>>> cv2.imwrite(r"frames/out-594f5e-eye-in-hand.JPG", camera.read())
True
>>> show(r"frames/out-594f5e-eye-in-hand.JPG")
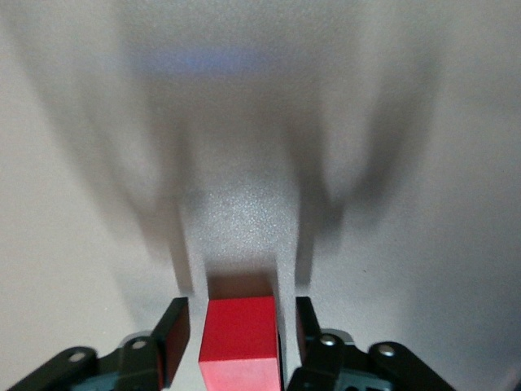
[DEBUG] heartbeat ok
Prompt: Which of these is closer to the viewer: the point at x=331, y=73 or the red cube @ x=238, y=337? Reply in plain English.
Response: Of the point at x=331, y=73 and the red cube @ x=238, y=337, the camera is closer to the point at x=331, y=73.

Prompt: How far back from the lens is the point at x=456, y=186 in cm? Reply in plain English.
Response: The point at x=456, y=186 appears at a camera distance of 13.5 centimetres.

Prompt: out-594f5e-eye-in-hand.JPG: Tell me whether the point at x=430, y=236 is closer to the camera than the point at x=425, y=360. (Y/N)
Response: Y

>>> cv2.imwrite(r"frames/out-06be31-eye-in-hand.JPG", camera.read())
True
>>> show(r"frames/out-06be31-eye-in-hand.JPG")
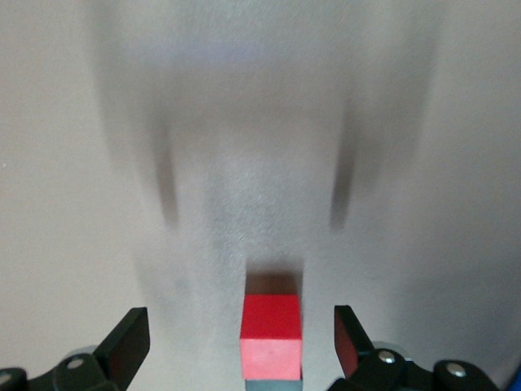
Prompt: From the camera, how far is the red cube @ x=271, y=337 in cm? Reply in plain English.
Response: The camera sees the red cube @ x=271, y=337 at a depth of 17.3 centimetres.

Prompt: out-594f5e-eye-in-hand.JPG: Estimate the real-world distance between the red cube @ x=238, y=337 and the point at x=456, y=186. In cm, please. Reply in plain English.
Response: Measured in 3D, the distance from the red cube @ x=238, y=337 to the point at x=456, y=186 is 11.7 centimetres.

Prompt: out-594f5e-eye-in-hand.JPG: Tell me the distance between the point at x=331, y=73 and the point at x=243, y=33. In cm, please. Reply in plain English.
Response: distance from the point at x=331, y=73 to the point at x=243, y=33 is roughly 3.3 centimetres

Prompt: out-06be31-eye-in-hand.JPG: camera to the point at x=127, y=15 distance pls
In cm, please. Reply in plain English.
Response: Along the camera's viewing axis, the point at x=127, y=15 is 13.7 centimetres out.

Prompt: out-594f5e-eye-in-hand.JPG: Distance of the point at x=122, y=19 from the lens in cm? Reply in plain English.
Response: The camera is separated from the point at x=122, y=19 by 10.1 centimetres.

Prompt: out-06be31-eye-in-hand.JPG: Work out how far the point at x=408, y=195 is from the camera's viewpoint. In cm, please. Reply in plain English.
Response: The point at x=408, y=195 lies at roughly 17.3 centimetres from the camera.

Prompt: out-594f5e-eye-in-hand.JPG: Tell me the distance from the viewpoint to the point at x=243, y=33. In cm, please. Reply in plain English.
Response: The picture puts the point at x=243, y=33 at a depth of 10.4 centimetres.

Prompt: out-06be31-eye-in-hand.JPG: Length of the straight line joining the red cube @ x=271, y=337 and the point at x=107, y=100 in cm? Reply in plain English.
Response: The Euclidean distance from the red cube @ x=271, y=337 to the point at x=107, y=100 measures 15.0 centimetres.

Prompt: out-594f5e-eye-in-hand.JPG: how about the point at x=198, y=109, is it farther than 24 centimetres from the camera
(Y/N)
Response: N

